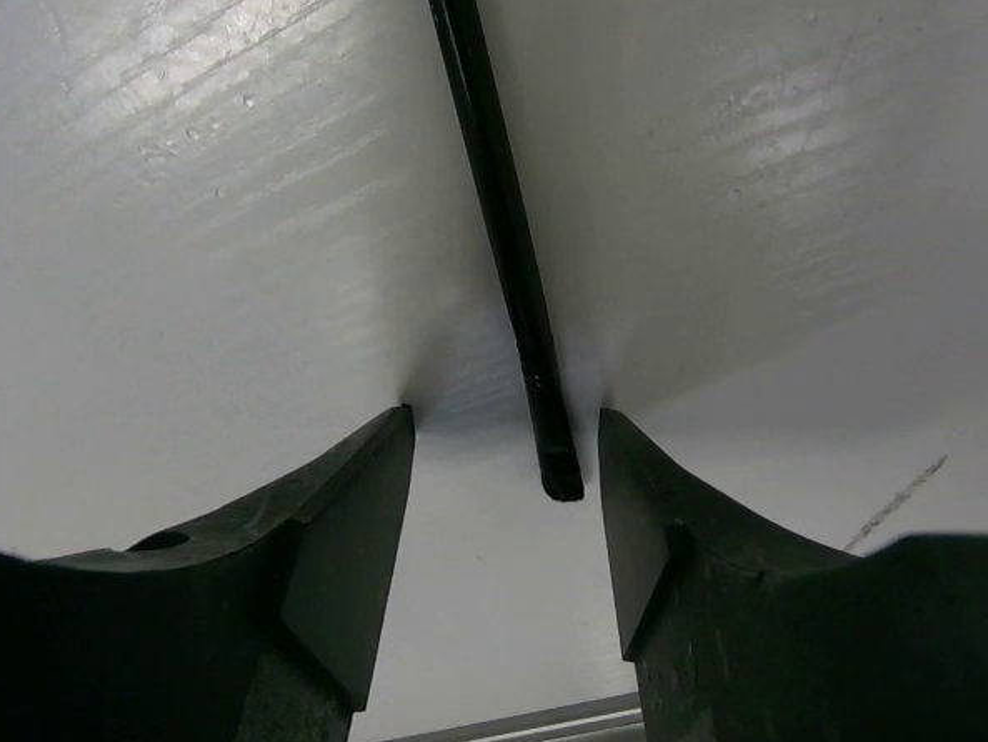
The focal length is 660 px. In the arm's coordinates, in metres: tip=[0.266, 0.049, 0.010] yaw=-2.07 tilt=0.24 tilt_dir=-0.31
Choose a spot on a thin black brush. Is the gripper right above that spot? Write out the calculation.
Thin black brush: pixel (500, 229)
Spot straight below the gripper: (503, 414)
Gap right in the image ≈ 0.001 m
Gap up in the image ≈ 0.048 m
Image right, in the arm's axes = (cos(yaw), sin(yaw)) = (cos(-2.07), sin(-2.07)) = (-0.479, -0.878)
Image up, in the arm's axes = (-sin(yaw), cos(yaw)) = (0.878, -0.479)
Move = gap right × image right + gap up × image up = 0.001 × (-0.479, -0.878) + 0.048 × (0.878, -0.479) = (0.042, -0.024) m
Target = tip + move = (0.266, 0.049) + (0.042, -0.024) = (0.308, 0.025) m
Distance to move = √(0.042² + (-0.024)²) = 0.048 m
Lined up (within 0.02 m)? 0.048 ≥ 0.02, so no
